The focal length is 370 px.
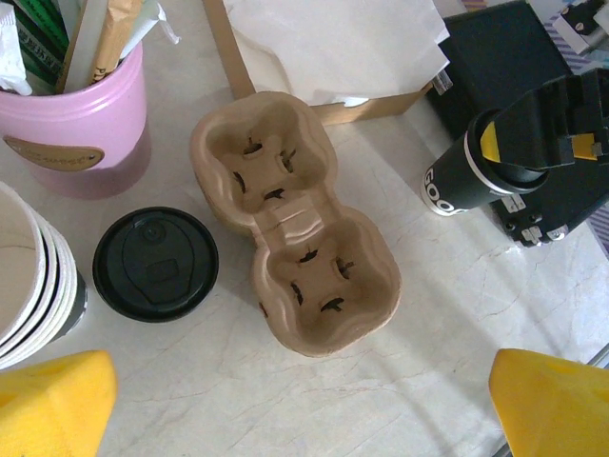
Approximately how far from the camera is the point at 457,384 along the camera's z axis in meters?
0.398

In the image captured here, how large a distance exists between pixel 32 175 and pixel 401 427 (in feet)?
1.347

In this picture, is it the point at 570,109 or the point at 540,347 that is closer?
the point at 570,109

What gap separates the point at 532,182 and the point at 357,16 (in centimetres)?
27.0

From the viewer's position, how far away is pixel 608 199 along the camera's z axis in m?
0.451

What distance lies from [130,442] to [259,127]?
0.910ft

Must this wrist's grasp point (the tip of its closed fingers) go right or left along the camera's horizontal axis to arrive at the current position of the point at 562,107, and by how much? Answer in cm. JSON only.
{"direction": "right", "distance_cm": 19.0}

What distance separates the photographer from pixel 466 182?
0.368m

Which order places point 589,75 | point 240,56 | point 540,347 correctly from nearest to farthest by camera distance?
point 589,75, point 240,56, point 540,347

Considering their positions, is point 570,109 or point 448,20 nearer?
point 570,109

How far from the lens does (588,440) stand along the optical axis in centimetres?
6.4

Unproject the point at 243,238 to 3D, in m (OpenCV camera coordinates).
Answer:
(-0.054, 0.009, 0.364)

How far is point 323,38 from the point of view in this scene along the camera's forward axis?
41.5 centimetres

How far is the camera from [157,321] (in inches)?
10.57

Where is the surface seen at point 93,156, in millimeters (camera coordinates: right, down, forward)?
(-143, -51, 258)

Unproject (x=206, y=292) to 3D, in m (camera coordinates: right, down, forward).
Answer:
(-0.070, 0.048, 0.284)

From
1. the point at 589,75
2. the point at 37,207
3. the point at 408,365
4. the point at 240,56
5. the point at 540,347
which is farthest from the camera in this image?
the point at 540,347

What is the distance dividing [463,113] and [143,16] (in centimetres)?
39.0

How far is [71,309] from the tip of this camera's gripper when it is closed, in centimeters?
18.2

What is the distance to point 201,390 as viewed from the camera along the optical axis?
0.318 m

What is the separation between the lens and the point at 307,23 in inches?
16.28

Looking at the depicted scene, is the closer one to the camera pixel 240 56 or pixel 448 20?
pixel 240 56

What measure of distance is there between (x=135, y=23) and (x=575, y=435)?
22.1cm

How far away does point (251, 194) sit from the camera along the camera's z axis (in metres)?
0.336

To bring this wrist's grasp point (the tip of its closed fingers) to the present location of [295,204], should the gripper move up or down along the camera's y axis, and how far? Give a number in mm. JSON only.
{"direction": "up", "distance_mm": 55}

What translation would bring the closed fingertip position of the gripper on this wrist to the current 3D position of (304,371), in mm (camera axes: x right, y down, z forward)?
(5, 98, 257)

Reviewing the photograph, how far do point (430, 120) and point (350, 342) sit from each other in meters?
0.333
